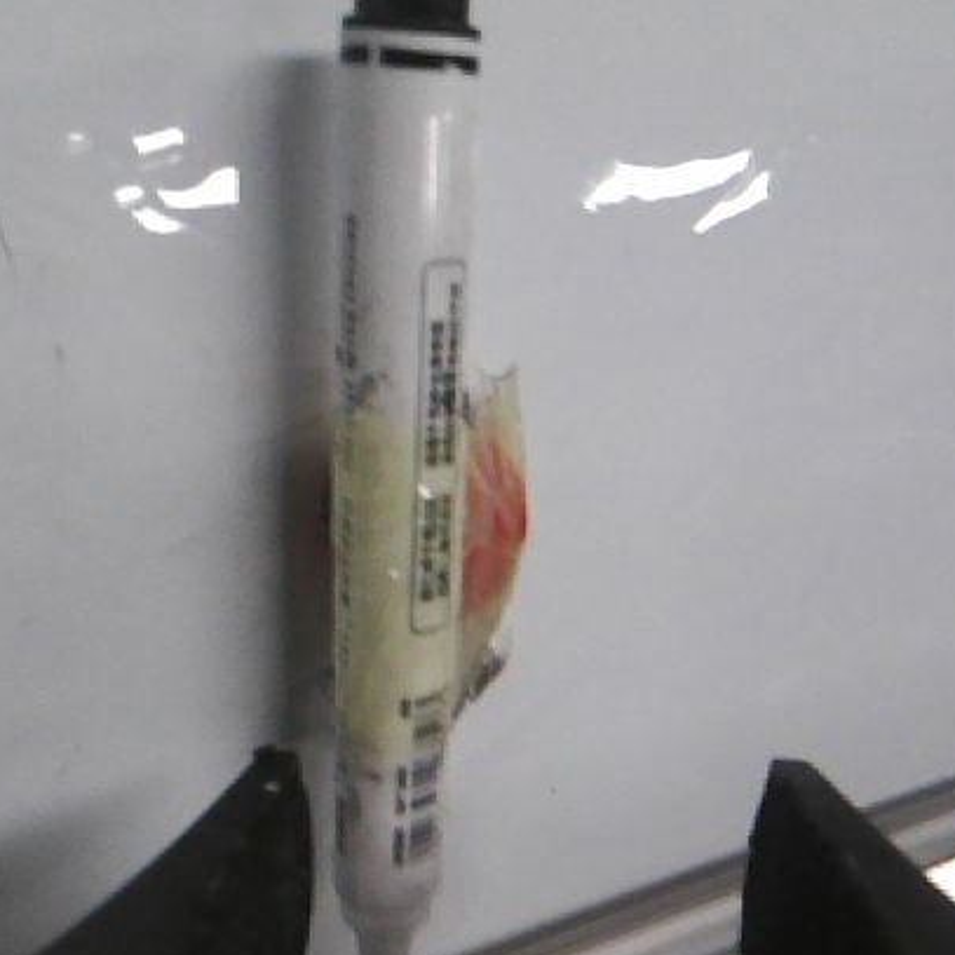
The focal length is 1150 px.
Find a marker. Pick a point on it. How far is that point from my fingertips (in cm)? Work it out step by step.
Where the fingertips would meet: at (537, 838), depth ≈ 11.6 cm
Marker: at (407, 45), depth ≈ 12.1 cm
Forward = object depth - fingertip depth = 12.1 - 11.6 = 0.5 cm
Right of the fingertips ≈ -1.4 cm
Down from the fingertips ≈ -8.1 cm
Distance = sqrt(forward^2 + right^2 + down^2) = sqrt(0.5^2 + (-1.4)^2 + (-8.1)^2) = 8.2 cm
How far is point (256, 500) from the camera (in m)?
0.15
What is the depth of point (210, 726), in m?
0.16
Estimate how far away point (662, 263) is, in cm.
17.8
